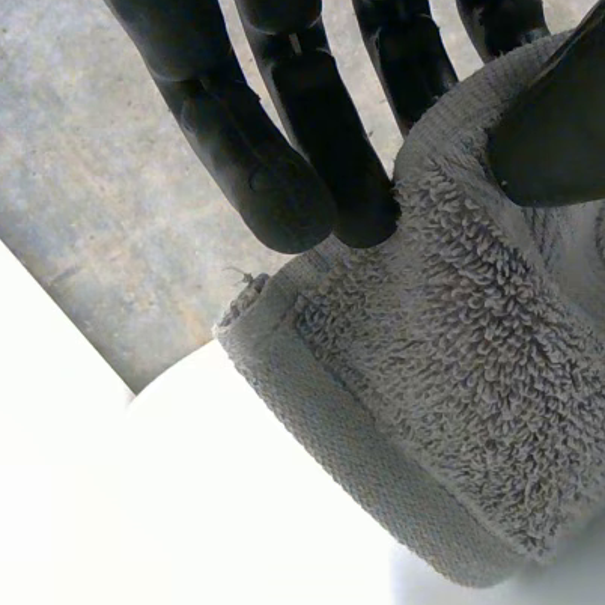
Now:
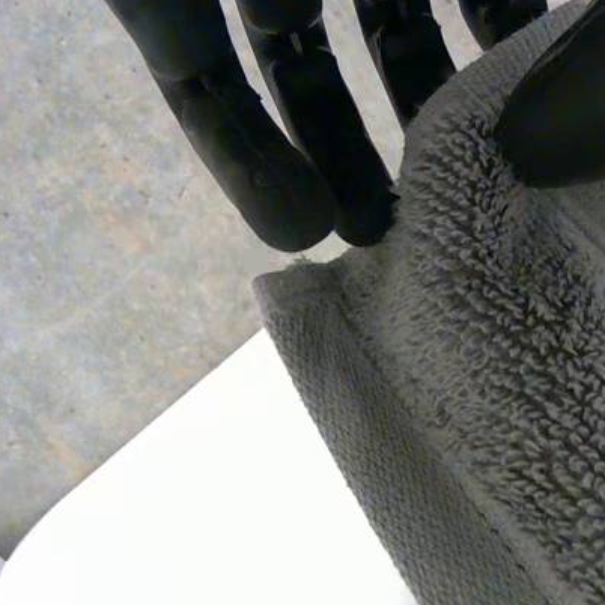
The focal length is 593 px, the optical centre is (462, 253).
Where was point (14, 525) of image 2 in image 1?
[146, 371]
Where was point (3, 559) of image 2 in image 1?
[136, 395]
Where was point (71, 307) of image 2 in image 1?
[209, 198]
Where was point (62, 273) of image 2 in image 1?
[205, 167]
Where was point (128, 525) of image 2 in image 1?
[224, 385]
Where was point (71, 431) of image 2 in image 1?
[196, 303]
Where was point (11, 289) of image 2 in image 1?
[165, 174]
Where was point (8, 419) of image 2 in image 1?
[151, 282]
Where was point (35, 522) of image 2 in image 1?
[161, 373]
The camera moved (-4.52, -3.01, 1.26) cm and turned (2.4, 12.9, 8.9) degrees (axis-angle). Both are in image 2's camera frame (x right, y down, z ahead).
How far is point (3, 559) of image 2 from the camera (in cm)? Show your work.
Same point in image 1: (136, 395)
Lens distortion: small
Corrected for the turn = (136, 395) rotated by (-2.4, -12.9, -8.9) degrees = (-37, 518)
Shift in y = 518 - 559 = -41 px
Pixels from centre = 518 - 253 = 265 px
Depth = (focal length * move down - pixels from centre * move ahead) / shift = (593 * (-3.01) - 265 * 1.26) / (-41) = (-1784.93 - 333.9) / (-41) = -2118.83 / (-41) = 51.7 cm
